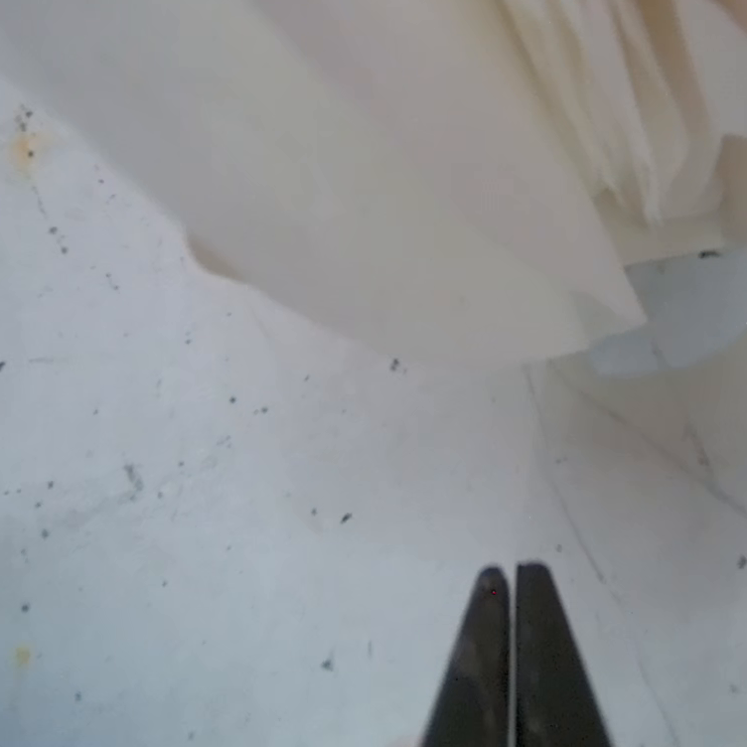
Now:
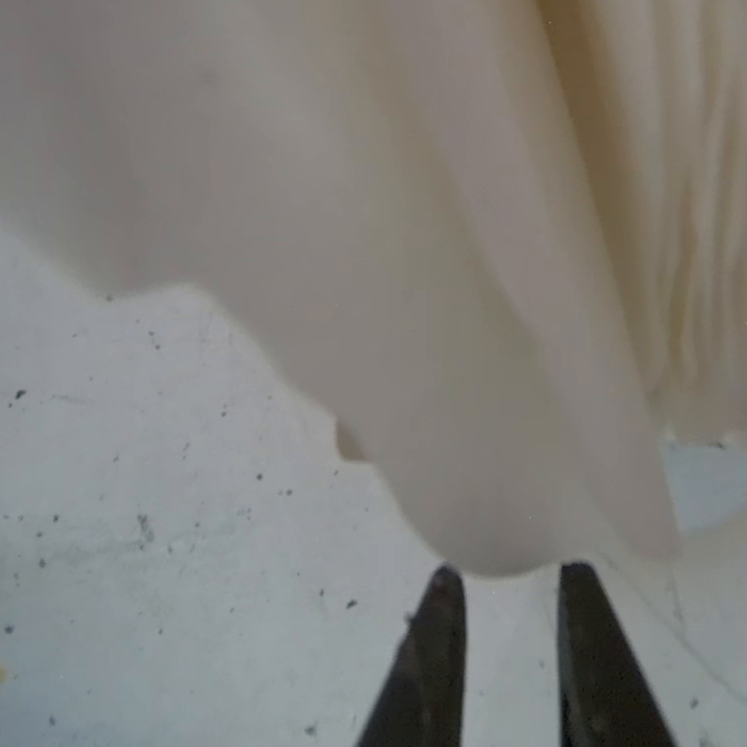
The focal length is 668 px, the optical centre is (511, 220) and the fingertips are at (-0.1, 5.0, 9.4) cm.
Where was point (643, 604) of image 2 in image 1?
[659, 455]
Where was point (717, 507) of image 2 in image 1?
[725, 328]
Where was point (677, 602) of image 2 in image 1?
[699, 447]
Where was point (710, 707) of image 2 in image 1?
out of view
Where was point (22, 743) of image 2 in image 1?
[54, 724]
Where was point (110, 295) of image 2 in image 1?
[65, 246]
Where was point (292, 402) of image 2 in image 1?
[251, 312]
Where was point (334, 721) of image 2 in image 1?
[349, 650]
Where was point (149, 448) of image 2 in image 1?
[124, 393]
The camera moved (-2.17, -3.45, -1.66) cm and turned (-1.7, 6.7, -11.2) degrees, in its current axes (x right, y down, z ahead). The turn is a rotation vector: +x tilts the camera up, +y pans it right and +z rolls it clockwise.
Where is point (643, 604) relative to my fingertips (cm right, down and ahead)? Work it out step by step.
Match in image 1: (659, 455)
Lens distortion: small, but non-square pixels can throw off triangulation
Depth by eye ≈ 13.3 cm
Right of the camera ≈ 2.6 cm
Down from the camera ≈ 7.1 cm
From the fingertips = (right, down, depth) - fingertips = (2.6, 7.1, 13.3) - (-0.1, 5.0, 9.4) = (2.7, 2.1, 3.9) cm
Between the fingers? no
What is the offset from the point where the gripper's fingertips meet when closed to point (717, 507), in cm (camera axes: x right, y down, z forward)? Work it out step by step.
Match in image 1: (725, 328)
Lens distortion: small, but non-square pixels can throw off triangulation
Depth by eye ≈ 13.2 cm
Right of the camera ≈ 4.1 cm
Down from the camera ≈ 5.3 cm
From the fingertips = (right, down, depth) - fingertips = (4.1, 5.3, 13.2) - (-0.1, 5.0, 9.4) = (4.2, 0.3, 3.8) cm
Between the fingers? no
